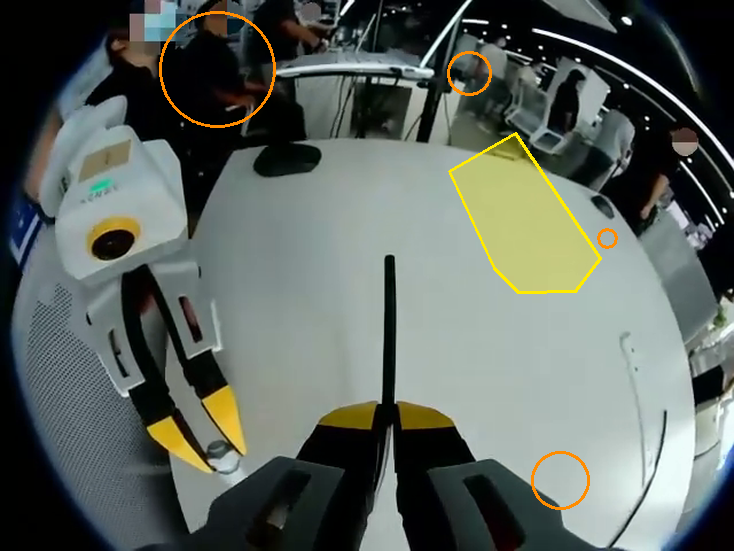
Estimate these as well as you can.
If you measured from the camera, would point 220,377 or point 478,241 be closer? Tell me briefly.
It looks like point 220,377 is nearer.
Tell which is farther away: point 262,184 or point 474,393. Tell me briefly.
Point 262,184 lies farther out.
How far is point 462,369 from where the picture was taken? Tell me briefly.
I'd say 7.4 inches.
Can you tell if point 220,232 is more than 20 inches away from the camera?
No.
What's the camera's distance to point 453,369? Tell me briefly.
I'd estimate 7.4 inches.
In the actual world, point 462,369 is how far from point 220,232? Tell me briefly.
roughly 11.3 inches
